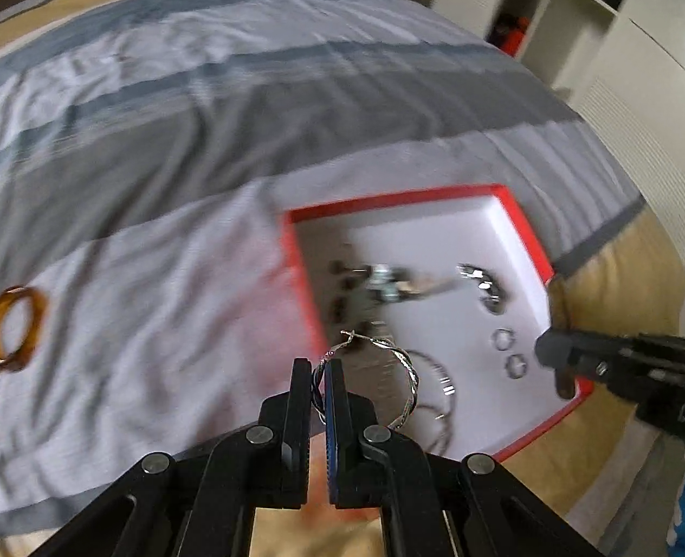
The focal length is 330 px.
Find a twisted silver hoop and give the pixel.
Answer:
(405, 374)

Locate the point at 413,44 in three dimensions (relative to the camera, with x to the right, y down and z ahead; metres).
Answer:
(0.136, -0.420, 0.487)

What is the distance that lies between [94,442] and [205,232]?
180mm

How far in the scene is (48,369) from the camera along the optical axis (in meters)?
0.166

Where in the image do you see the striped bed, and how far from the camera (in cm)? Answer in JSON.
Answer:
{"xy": [136, 119], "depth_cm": 29.6}

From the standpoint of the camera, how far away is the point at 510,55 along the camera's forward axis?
1.172m

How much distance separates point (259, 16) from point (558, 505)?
81.7cm

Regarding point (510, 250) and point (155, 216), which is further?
point (510, 250)

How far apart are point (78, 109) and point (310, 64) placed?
1.066 feet

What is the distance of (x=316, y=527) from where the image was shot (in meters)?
0.161

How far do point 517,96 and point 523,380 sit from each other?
47.5 cm

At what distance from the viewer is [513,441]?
21.6 cm

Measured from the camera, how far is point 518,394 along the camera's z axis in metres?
0.235

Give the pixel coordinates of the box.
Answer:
(304, 260)

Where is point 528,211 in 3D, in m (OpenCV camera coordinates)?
(0.204, -0.072, 0.320)

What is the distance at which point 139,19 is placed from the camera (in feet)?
1.510

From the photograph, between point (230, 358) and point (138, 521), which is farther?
point (230, 358)

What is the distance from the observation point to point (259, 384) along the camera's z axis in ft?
0.667

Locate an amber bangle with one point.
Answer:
[14, 331]

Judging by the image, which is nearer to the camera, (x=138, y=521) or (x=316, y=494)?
(x=138, y=521)

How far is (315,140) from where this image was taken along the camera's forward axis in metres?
0.310
